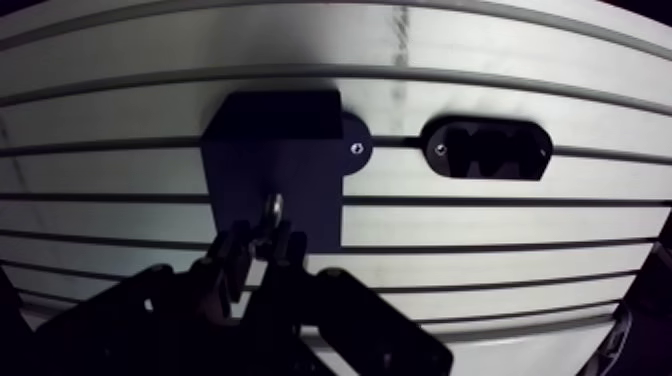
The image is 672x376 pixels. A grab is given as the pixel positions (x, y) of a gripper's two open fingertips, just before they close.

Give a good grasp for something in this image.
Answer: [[488, 184], [494, 105]]

